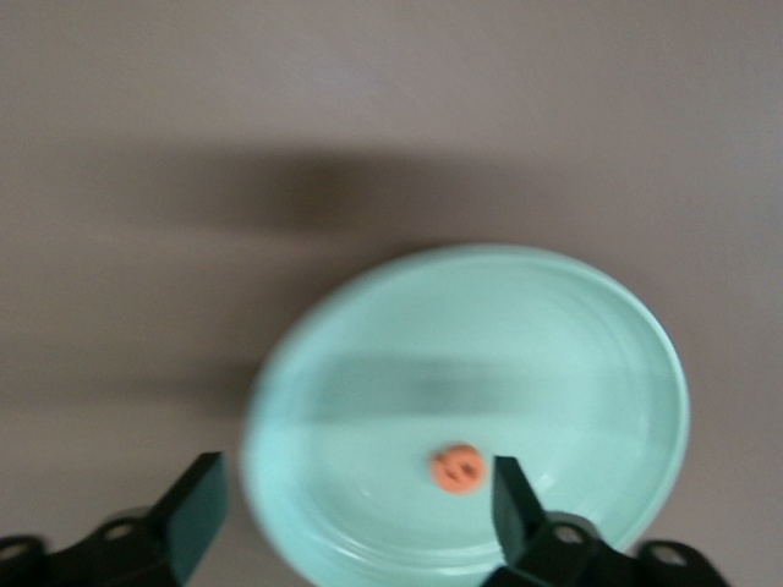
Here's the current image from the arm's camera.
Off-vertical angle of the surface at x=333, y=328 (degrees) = 46°
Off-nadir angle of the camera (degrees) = 20°
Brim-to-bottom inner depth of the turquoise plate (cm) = 2.1 centimeters
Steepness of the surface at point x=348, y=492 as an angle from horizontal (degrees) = 7°
